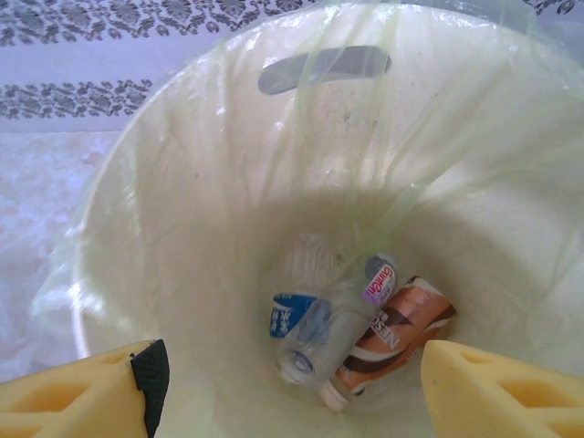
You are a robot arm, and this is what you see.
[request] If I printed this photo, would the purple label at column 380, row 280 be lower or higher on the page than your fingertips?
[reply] Higher
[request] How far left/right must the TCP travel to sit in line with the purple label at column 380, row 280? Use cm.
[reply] 10 centimeters right
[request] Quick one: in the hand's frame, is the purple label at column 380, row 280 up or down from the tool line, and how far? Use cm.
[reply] 15 centimeters down
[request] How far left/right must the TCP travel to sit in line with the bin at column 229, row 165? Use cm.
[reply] 5 centimeters left
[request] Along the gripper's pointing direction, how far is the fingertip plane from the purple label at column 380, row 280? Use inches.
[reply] Approx. 10 inches
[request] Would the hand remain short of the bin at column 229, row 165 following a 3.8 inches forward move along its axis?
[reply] Yes
